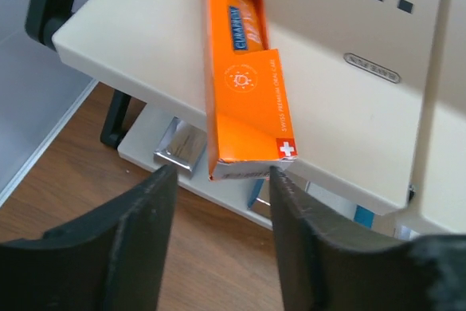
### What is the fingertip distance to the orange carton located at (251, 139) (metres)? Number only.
0.022

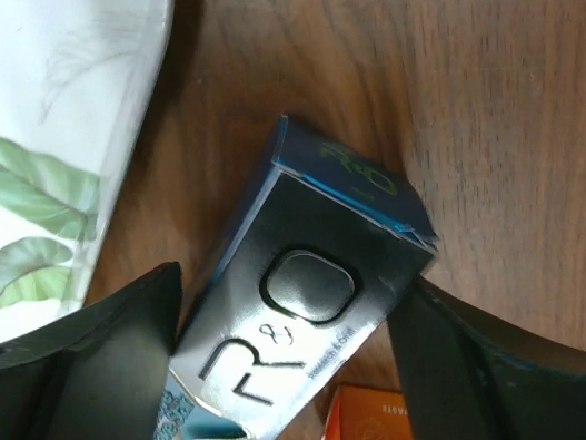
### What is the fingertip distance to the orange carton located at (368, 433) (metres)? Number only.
0.078

